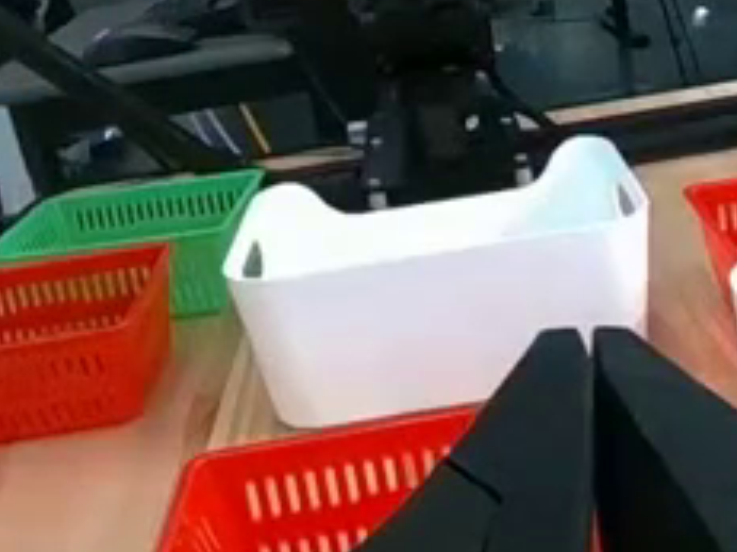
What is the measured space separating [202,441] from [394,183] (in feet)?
0.970

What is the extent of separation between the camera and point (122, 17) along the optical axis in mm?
1343

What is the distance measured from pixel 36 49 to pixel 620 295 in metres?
0.469

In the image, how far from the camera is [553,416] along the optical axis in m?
0.082

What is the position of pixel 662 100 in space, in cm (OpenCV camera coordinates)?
(25.7, -15.3, 87.1)

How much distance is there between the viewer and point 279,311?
46.0cm

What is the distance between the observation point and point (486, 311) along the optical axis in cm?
45.7

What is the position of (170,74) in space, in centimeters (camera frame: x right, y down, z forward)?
(-20.5, -21.5, 111.9)

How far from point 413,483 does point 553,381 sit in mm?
299

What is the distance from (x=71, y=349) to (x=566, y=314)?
23.1 cm

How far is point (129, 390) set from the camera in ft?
1.726

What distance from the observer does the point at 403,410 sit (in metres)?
0.483

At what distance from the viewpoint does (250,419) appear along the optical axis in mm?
515

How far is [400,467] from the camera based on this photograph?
380mm

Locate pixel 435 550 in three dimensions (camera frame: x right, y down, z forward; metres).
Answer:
(0.004, 0.016, 0.063)

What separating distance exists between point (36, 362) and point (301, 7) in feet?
0.776

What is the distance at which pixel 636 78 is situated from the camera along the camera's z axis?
11.605 feet

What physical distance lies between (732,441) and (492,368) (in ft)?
1.305
